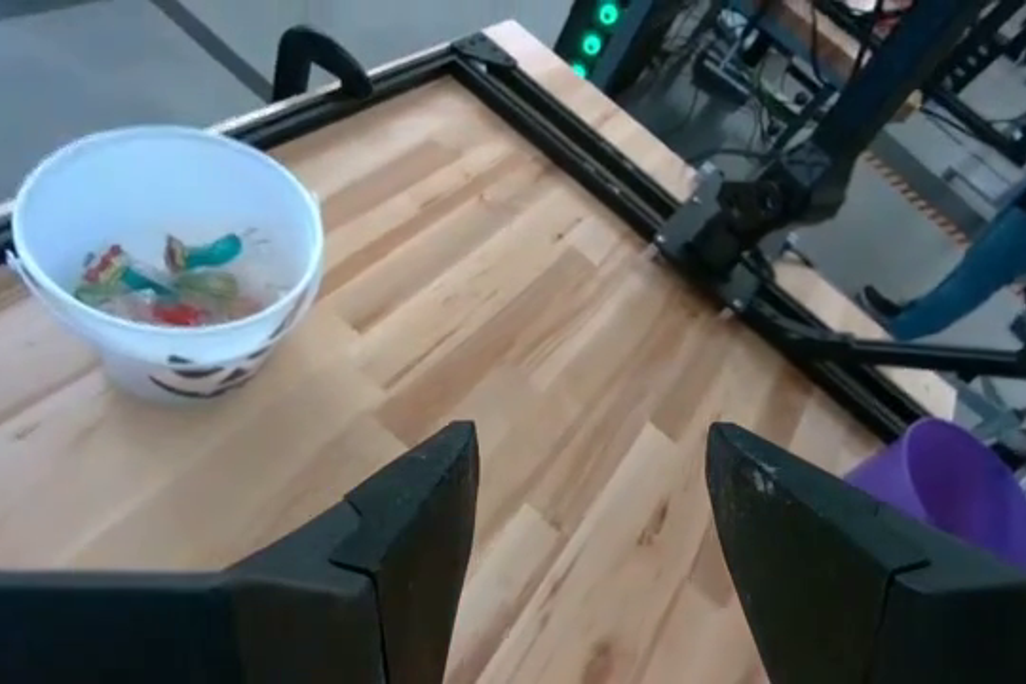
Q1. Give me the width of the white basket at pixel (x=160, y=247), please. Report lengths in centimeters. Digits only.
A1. 15.1

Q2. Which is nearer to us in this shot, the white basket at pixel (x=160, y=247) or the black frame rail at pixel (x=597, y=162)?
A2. white basket

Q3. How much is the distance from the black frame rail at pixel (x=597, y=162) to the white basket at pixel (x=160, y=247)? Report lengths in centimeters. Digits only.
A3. 47.4

